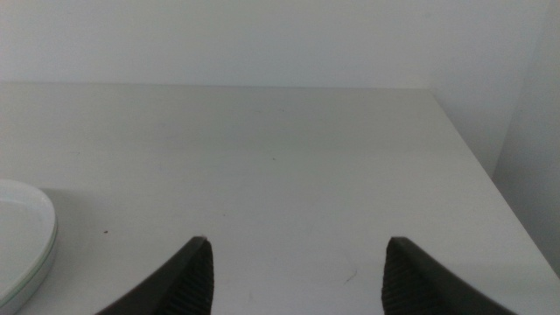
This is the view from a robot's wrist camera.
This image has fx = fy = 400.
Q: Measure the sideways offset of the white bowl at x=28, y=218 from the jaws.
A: Left by 233 millimetres.
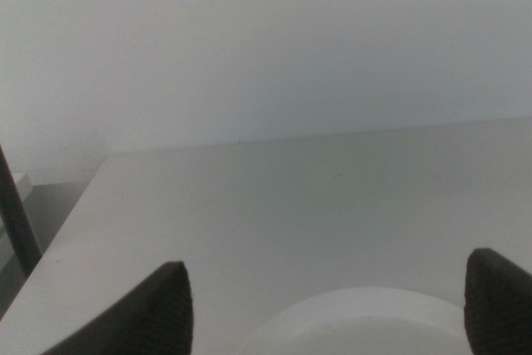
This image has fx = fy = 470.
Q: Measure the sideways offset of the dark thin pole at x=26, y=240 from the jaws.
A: Left by 267 millimetres.
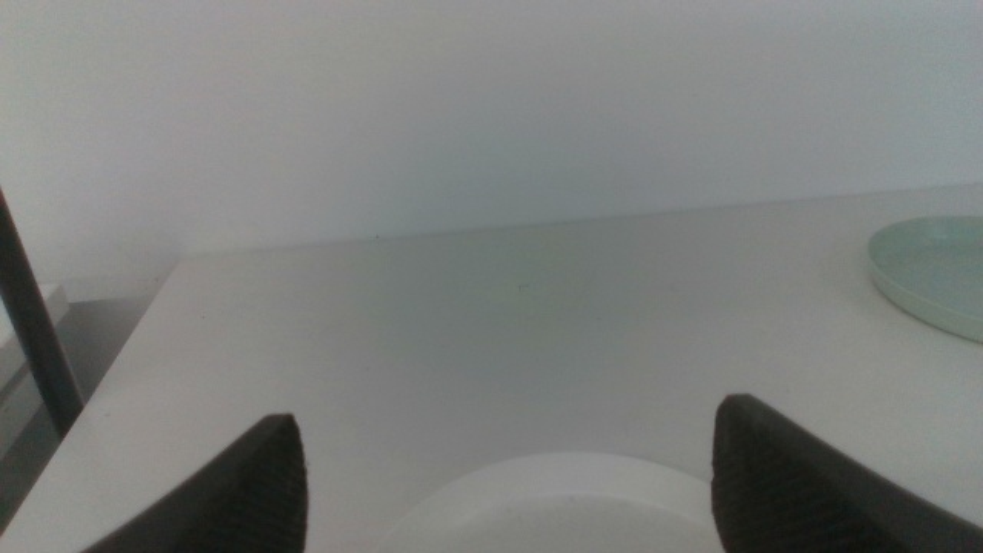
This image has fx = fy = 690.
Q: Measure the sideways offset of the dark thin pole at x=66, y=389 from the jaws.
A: Left by 265 millimetres.
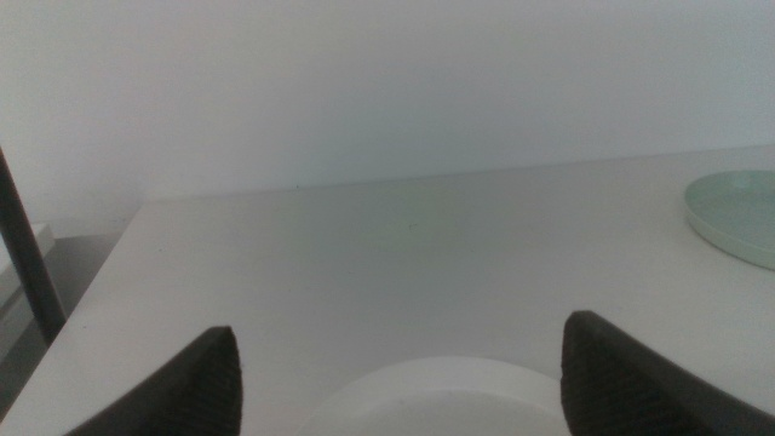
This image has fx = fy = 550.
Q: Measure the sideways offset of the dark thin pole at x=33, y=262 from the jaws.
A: Left by 269 millimetres.
